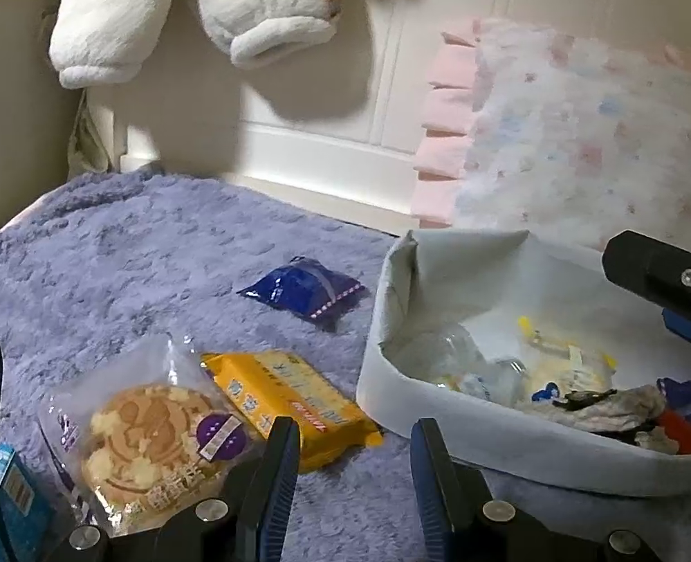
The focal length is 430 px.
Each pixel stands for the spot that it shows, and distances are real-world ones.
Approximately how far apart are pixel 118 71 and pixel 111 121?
0.706 ft

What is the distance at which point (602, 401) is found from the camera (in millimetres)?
204

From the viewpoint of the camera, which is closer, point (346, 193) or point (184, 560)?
point (184, 560)

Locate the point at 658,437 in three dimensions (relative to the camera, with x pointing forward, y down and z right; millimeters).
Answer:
(181, 84, 178)

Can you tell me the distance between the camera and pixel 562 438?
0.172 metres

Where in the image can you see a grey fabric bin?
(486, 425)

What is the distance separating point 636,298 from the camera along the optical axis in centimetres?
27.0

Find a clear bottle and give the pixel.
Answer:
(466, 356)

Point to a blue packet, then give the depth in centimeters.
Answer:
(301,289), 32.5 centimeters

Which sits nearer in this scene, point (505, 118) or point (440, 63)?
point (505, 118)

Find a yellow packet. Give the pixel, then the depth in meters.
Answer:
(288, 395), 0.225 meters

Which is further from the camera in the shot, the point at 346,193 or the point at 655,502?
the point at 346,193

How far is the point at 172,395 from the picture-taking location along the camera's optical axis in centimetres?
21.7

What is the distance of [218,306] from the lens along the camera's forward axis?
0.331m

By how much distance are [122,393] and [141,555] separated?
0.581 feet

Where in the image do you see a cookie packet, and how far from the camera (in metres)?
(153, 444), 0.185 metres

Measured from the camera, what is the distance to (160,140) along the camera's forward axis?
0.561 metres

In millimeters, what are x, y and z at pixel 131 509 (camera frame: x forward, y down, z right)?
(155, 101, -98)

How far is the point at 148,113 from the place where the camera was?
54.3cm

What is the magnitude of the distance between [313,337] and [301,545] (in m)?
0.162

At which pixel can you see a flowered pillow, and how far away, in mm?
(608,141), 283 mm

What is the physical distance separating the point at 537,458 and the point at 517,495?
0.145ft

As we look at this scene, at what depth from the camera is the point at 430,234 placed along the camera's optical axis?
0.871 feet
